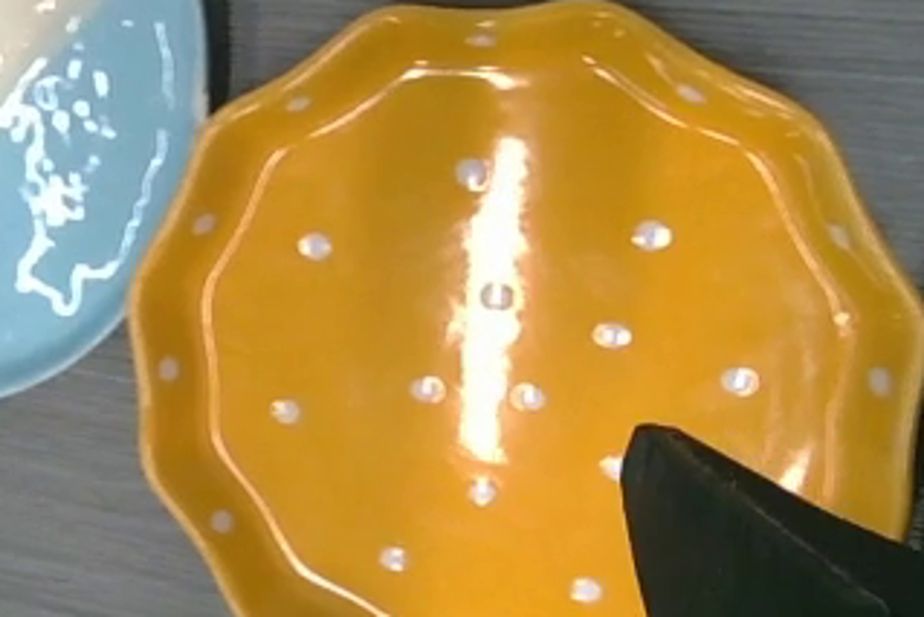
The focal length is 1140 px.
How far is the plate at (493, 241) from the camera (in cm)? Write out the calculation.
Physical size ≈ 19.0 cm
Edge pixels: (213, 567), (834, 157)
Size in the image = √((834 − 213)² + (567 − 157)²) = 744 px
Distance = focal length × physical size / size in the image = 1140 × 19.0 / 744 = 29.1 cm
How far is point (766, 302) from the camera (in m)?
0.268
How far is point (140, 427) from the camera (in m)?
0.308
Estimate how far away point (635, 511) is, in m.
0.145
